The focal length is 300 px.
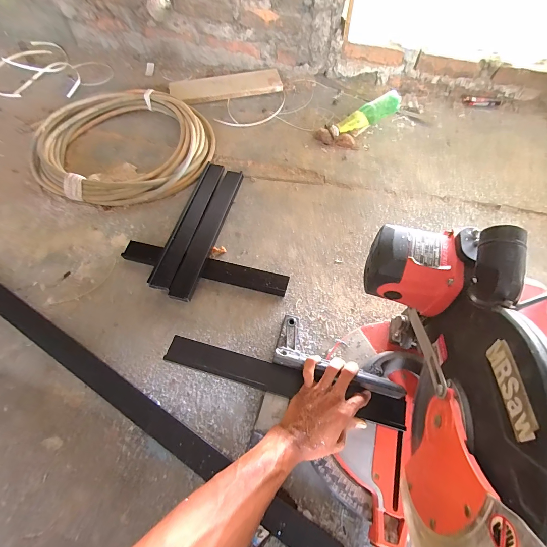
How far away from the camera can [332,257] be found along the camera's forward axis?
698 mm

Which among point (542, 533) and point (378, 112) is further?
point (378, 112)

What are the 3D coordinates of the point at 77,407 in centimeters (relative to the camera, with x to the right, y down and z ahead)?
(-34.9, 23.9, 54.1)

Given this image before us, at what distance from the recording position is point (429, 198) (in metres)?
0.778

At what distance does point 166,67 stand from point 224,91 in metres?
0.249

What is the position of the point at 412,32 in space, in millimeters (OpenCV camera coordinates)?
(428, -747, 939)

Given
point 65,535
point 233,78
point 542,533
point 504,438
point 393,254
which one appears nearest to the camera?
point 542,533

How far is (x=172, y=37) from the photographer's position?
38.12 inches

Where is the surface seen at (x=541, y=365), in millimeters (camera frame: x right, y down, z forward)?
(206, 70, 234)

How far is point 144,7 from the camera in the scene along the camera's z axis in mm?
916

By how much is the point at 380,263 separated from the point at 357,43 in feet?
2.806

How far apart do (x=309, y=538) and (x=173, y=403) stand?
0.300 m

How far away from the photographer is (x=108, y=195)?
0.735m

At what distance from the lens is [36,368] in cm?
57.1

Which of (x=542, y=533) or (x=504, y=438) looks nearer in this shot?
(x=542, y=533)

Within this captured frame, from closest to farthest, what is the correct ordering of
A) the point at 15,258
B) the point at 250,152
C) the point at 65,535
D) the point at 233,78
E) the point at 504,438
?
the point at 504,438, the point at 65,535, the point at 15,258, the point at 250,152, the point at 233,78

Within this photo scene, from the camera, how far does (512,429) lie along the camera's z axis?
0.242 m

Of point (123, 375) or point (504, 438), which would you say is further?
point (123, 375)

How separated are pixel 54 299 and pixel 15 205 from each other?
0.290 m

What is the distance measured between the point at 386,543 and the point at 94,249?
762 mm

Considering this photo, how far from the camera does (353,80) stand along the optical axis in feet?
3.246

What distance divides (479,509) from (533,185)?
34.30 inches

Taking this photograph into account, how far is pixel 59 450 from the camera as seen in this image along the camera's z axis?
0.510m
